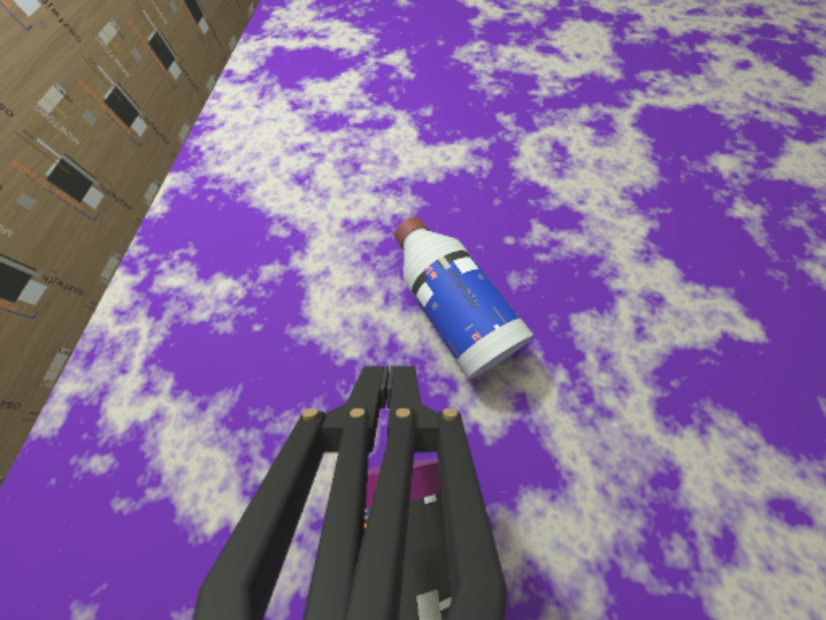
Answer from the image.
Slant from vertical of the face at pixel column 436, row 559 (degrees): 62°
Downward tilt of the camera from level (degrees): 66°
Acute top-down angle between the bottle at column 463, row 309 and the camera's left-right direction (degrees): 60°
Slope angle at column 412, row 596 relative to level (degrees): 4°
